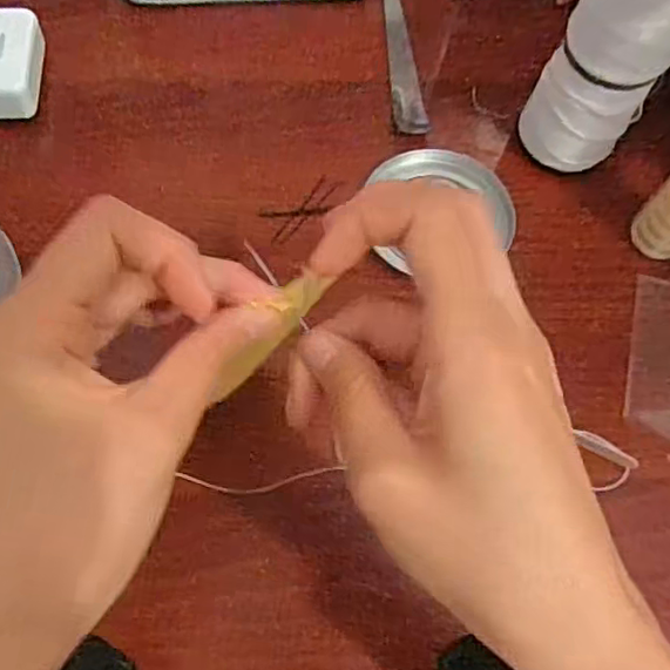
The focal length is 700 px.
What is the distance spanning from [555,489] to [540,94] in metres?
0.306

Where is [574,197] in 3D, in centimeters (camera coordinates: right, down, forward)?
(14.8, -8.5, 45.6)

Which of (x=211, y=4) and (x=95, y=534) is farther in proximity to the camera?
(x=211, y=4)

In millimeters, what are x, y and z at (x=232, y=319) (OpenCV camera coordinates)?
(-31, -5, 208)

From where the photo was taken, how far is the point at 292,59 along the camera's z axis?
19.75 inches

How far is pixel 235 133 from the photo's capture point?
494 mm

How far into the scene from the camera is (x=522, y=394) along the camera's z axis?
0.184m

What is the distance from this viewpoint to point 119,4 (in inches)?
18.65

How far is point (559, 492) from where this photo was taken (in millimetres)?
184

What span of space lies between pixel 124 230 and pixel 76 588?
0.315 feet

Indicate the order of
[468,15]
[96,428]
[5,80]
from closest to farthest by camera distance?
[96,428] → [5,80] → [468,15]

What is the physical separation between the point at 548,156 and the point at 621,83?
0.063 metres

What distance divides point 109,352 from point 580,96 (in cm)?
29.9

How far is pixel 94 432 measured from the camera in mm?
178

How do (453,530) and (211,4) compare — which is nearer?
(453,530)

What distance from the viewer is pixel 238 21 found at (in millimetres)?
499

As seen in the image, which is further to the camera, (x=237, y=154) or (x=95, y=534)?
(x=237, y=154)

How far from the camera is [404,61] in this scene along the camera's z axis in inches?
19.04

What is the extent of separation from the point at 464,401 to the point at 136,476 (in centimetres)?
8.8

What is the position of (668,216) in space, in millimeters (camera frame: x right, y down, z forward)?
(181, -65, 405)

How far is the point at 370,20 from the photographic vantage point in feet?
1.642

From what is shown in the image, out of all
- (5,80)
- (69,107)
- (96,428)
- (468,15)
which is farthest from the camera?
(468,15)
